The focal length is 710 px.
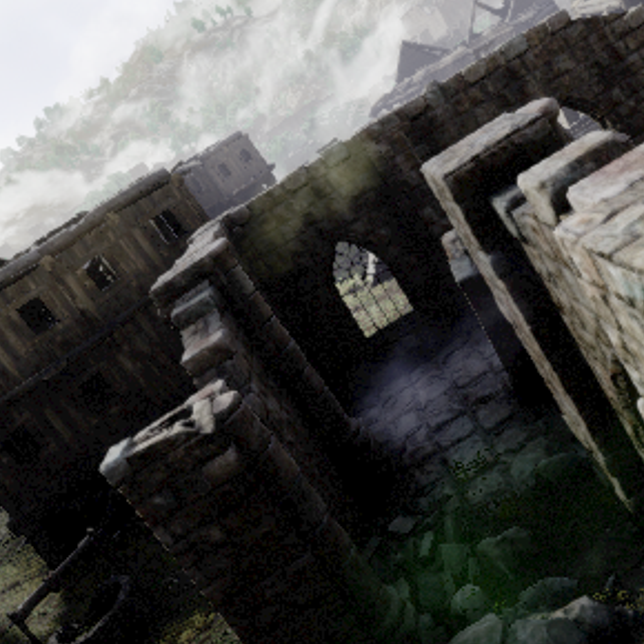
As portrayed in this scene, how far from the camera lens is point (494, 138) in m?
7.65

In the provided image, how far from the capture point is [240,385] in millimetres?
11706

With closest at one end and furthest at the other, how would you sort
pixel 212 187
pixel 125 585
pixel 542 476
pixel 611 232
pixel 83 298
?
pixel 611 232 < pixel 542 476 < pixel 125 585 < pixel 83 298 < pixel 212 187

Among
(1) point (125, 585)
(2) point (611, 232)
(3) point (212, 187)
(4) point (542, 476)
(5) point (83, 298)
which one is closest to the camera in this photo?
(2) point (611, 232)

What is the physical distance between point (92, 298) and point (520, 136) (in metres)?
16.4

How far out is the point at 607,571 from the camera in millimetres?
9222

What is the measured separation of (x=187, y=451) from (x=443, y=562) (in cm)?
499

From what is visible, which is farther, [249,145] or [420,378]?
[249,145]

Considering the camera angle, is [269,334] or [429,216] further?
[429,216]

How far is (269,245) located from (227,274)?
4638 millimetres

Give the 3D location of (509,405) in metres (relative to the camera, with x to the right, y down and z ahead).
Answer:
(3.92, 1.67, 14.69)

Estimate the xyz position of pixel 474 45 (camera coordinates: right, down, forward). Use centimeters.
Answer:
(1355, -2466, 6045)

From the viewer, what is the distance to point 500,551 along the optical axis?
10571mm

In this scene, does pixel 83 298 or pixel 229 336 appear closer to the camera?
pixel 229 336

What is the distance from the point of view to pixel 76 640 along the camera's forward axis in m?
15.2

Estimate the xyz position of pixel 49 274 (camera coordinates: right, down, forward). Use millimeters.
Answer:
(-7715, -1460, 20833)

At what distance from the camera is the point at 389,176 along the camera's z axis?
17.5 meters

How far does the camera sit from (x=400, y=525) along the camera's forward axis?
1236 cm

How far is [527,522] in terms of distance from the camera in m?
11.4

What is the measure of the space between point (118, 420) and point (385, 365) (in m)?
8.18

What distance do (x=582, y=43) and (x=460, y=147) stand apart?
1102 cm

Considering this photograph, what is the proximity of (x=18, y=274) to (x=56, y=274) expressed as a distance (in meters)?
0.97

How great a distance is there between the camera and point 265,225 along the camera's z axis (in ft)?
59.0
